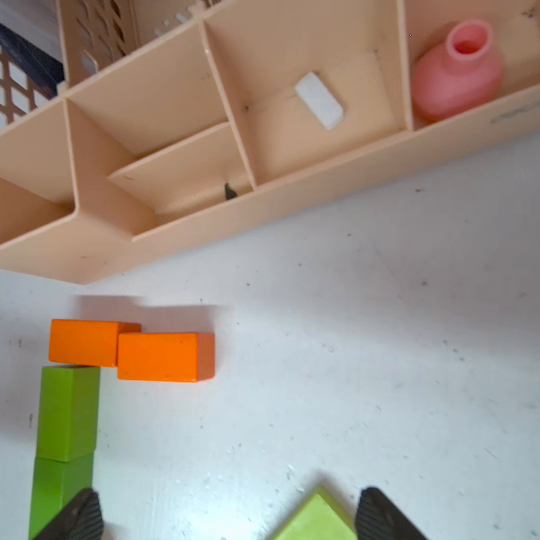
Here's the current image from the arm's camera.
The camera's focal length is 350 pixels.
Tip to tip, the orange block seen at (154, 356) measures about sixty-four millimetres.
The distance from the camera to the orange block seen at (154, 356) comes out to two hundred twenty-five millimetres.
